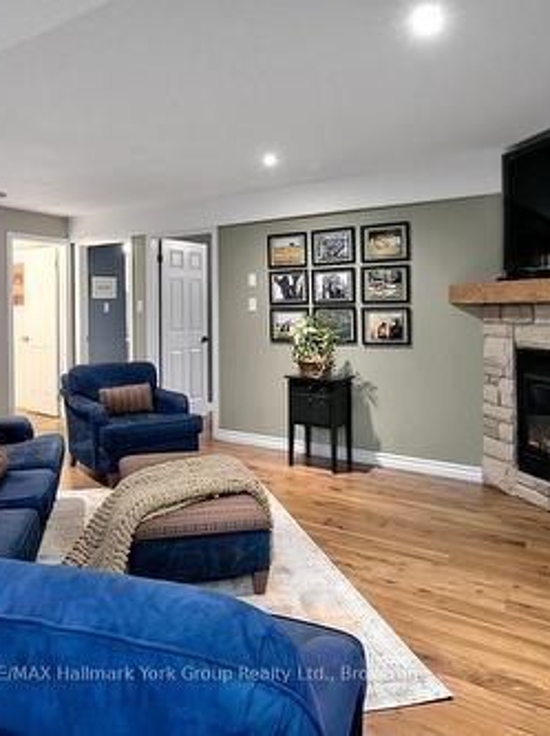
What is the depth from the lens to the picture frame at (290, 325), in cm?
552.9
